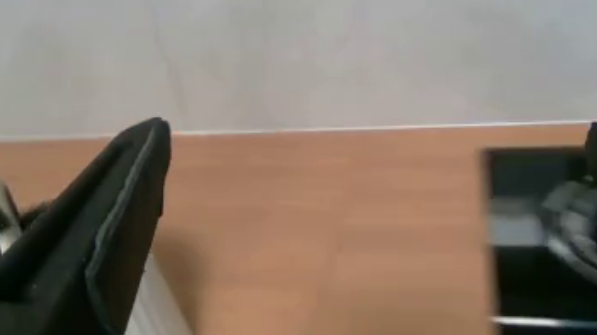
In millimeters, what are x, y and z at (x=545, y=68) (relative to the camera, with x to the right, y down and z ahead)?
(395, -158, 856)

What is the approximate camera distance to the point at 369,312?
2.061 ft

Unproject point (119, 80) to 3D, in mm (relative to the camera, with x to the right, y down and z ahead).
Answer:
(-319, -157, 1020)

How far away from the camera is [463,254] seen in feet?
2.218

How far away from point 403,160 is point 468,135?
12.4cm

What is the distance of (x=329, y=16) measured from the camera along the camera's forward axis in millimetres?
868

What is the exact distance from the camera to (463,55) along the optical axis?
34.12 inches

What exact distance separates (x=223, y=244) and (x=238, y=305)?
0.381ft

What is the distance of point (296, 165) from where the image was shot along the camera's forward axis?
0.893 m

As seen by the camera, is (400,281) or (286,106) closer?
(400,281)

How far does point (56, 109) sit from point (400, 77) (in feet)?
2.147

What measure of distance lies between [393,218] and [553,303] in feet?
0.764

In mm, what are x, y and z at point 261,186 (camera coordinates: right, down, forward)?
(-56, 28, 865)

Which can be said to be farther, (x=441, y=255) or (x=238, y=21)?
(x=238, y=21)

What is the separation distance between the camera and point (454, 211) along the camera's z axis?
0.743 m

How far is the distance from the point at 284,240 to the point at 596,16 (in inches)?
22.36

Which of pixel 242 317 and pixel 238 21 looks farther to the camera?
pixel 238 21

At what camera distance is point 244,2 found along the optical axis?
2.896ft

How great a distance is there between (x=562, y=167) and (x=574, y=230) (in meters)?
0.139

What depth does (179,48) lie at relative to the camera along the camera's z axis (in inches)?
37.69

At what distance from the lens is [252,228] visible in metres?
0.784
